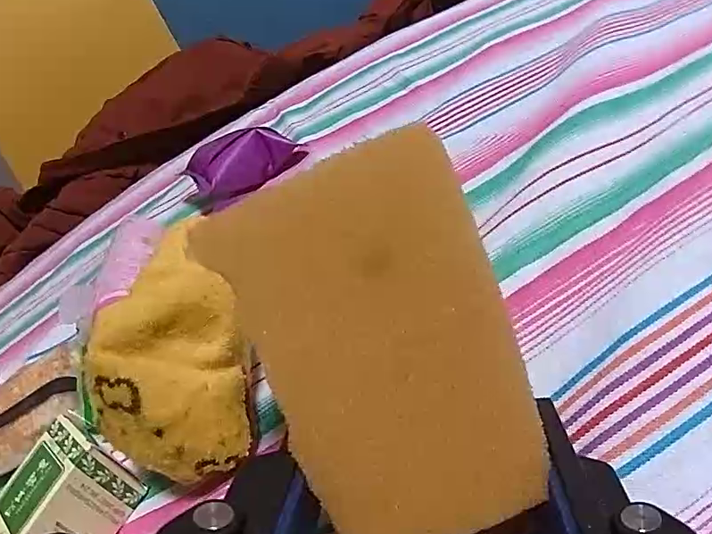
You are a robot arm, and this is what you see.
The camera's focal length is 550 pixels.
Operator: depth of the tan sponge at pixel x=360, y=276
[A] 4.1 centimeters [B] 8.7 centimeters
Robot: [B] 8.7 centimeters
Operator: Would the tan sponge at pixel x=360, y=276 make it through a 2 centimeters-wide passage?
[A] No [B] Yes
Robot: [A] No
